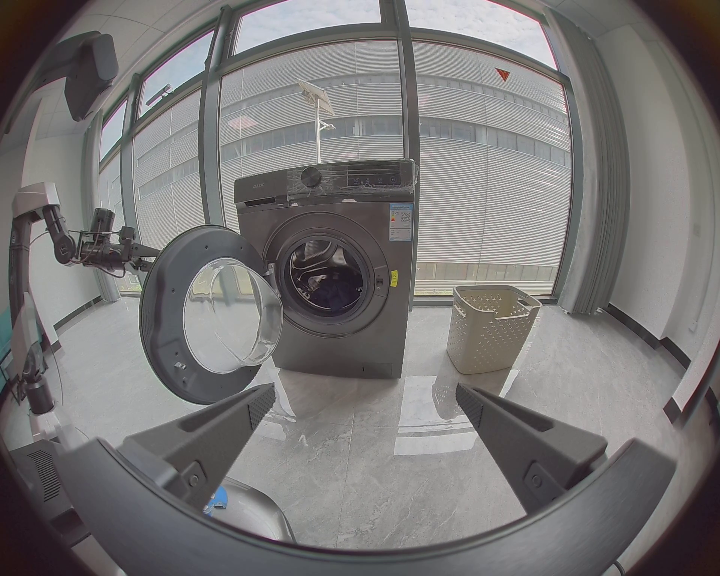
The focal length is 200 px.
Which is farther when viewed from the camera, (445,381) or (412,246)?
(445,381)

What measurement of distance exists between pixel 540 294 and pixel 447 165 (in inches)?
54.15

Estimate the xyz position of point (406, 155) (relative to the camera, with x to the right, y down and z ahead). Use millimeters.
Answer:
(272, -788, 1007)

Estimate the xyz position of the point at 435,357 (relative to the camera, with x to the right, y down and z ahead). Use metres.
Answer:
(0.376, 0.353, 0.914)

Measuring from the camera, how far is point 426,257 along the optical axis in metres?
1.319

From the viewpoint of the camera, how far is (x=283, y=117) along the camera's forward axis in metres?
1.018

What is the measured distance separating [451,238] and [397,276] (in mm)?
875

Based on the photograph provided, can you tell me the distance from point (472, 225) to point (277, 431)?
1558 millimetres

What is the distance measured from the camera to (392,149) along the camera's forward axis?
3.548 ft

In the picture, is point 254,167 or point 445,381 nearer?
point 445,381

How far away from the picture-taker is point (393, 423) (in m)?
0.611

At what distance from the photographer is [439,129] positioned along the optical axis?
950 mm

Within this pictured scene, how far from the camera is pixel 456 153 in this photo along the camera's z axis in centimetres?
100.7

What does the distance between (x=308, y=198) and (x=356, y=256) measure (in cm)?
22.8

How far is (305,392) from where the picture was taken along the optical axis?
29.25 inches

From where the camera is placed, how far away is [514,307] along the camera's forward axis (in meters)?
0.833

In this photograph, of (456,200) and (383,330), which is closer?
(383,330)

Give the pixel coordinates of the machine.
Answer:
[330,255]
